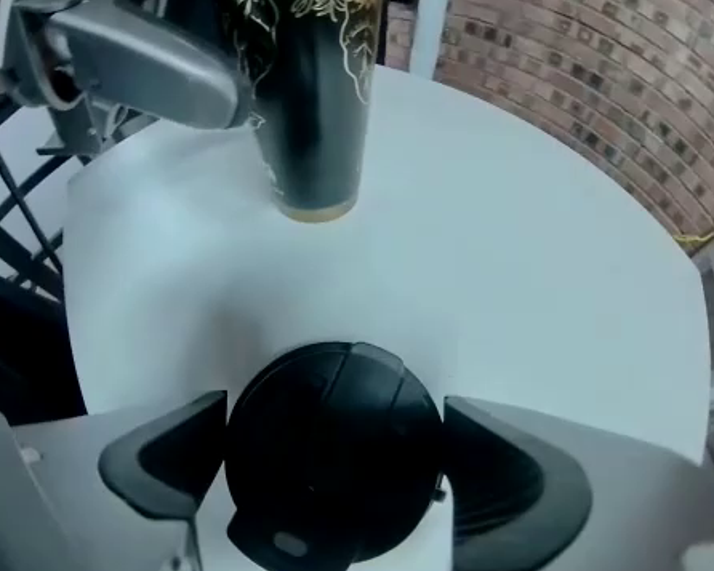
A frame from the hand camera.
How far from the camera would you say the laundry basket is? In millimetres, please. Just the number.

no laundry basket in view

